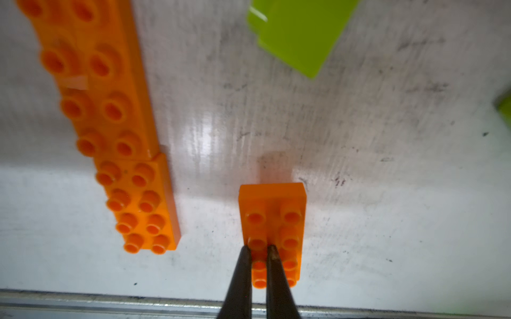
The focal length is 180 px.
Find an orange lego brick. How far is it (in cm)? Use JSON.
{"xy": [272, 204], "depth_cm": 8.5}
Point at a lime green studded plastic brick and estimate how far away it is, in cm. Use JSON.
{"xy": [299, 28], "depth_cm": 4.8}
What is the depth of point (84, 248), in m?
0.127
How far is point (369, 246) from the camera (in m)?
0.140
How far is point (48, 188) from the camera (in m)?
0.104
